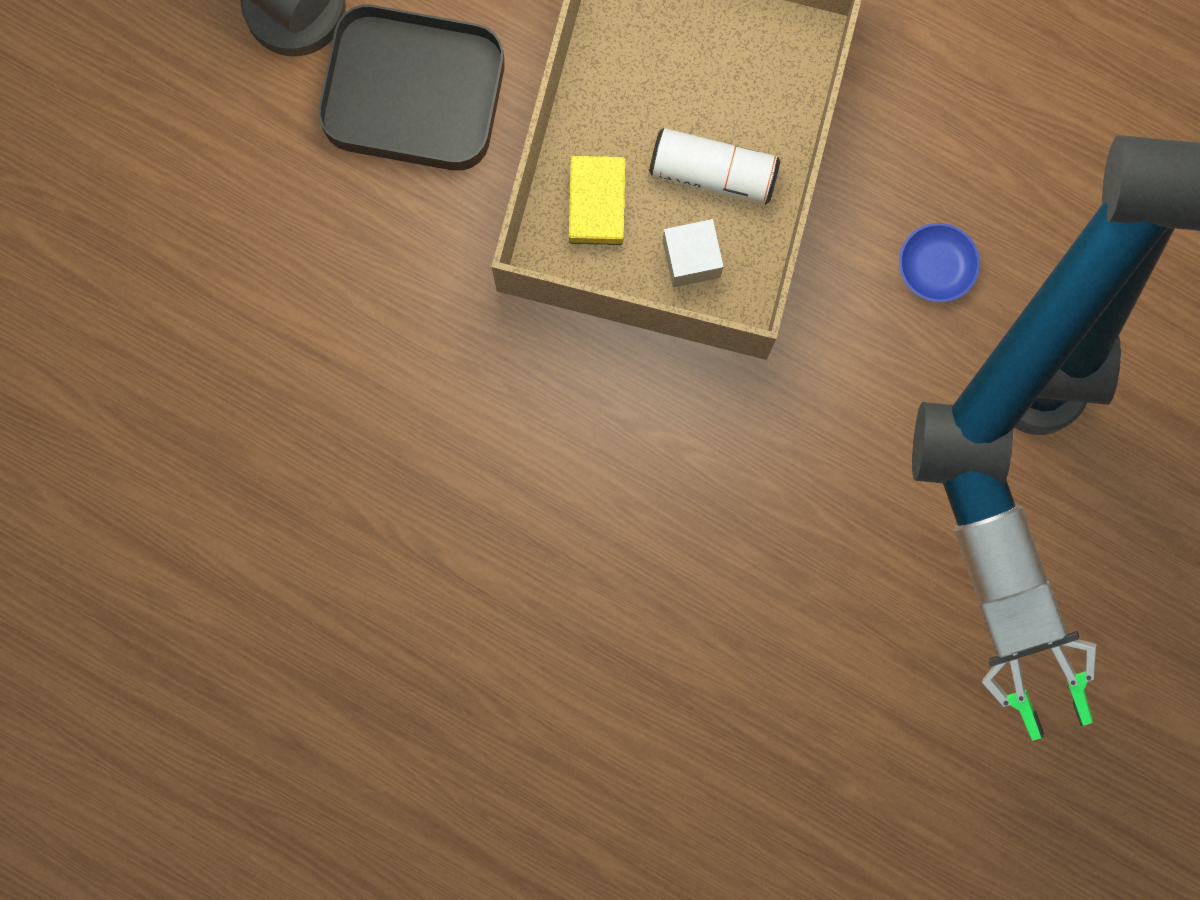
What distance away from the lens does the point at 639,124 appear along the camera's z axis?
2.320 meters

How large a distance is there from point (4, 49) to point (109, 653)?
0.672 metres

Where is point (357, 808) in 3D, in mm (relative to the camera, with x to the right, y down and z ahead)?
(-253, 374, 2223)

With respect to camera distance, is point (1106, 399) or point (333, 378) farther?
point (333, 378)

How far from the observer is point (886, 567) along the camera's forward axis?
225.9cm

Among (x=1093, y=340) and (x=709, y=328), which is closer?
(x=1093, y=340)

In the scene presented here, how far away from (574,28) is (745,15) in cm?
18.8

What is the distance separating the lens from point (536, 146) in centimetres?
225.9

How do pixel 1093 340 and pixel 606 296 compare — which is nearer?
pixel 1093 340

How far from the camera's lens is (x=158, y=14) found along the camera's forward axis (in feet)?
7.674

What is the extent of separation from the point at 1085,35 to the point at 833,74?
0.948ft

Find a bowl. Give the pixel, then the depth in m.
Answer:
(939,262), 2.299 m

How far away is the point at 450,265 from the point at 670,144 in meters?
0.270

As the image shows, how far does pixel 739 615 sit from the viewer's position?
225.1 centimetres

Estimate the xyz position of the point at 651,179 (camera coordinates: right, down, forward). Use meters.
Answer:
(0.056, -0.293, 2.312)

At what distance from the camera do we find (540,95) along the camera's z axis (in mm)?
2204

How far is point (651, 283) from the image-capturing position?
229.7cm

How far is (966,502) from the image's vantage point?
77.78 inches

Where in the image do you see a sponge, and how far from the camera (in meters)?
(597, 200), 2.278 meters
